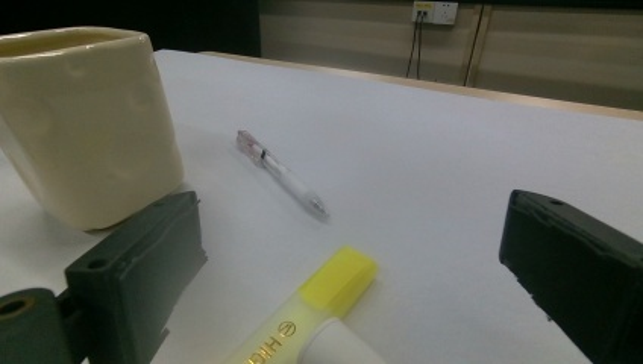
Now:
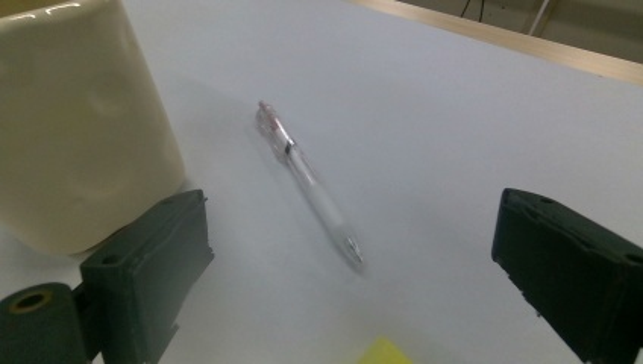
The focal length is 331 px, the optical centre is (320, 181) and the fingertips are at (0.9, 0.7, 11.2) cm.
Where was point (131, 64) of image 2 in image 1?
[154, 81]
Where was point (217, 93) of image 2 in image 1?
[203, 130]
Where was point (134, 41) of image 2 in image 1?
[157, 69]
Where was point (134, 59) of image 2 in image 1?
[156, 78]
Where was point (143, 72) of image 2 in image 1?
[161, 88]
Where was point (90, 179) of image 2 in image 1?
[118, 162]
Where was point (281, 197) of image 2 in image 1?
[261, 186]
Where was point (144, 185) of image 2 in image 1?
[155, 177]
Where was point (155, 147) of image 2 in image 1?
[165, 146]
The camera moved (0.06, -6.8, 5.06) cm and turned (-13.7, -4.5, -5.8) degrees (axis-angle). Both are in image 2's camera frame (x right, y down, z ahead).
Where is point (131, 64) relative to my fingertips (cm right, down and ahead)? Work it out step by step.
Match in image 1: (154, 81)
Lens distortion: small
With the camera's turn undone = (154, 81) rotated by (13.7, 4.5, 5.8) degrees = (184, -25)
Shift in y = -25 - 64 = -89 px
Pixels from centre = -25 - 181 = -206 px
Depth = (focal length · move down - pixels from centre · move ahead) / shift = (331 · (-6.8) - (-206) · 5.06) / (-89) = (-2250.8 - (-1042.36)) / (-89) = -1208.44 / (-89) = 13.6 cm
Right of the camera ≈ -7.9 cm
Down from the camera ≈ -4.9 cm
Offset = (right, down, depth) - fingertips = (-7.9, -4.9, 13.6) - (0.9, 0.7, 11.2) = (-8.8, -5.6, 2.4) cm
Is that point where the fingertips would close? no
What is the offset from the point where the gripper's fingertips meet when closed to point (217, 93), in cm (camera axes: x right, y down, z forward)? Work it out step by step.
Match in image 1: (203, 130)
Lens distortion: small
With the camera's turn undone = (203, 130) rotated by (13.7, 4.5, 5.8) degrees = (234, 35)
Shift in y = 35 - 93 = -58 px
Pixels from centre = 35 - 181 = -146 px
Depth = (focal length · move down - pixels from centre · move ahead) / shift = (331 · (-6.8) - (-146) · 5.06) / (-58) = (-2250.8 - (-738.76)) / (-58) = -1512.04 / (-58) = 26.1 cm
Right of the camera = (x - centre x) · depth / focal length = (217 - 320) · 26.1 / 331 = -8.1 cm
Down from the camera = (y - centre y) · depth / focal length = (93 - 181) · 26.1 / 331 = -6.9 cm
Offset = (right, down, depth) - fingertips = (-8.1, -6.9, 26.1) - (0.9, 0.7, 11.2) = (-9.0, -7.6, 14.9) cm
Is that point where the fingertips would close? no
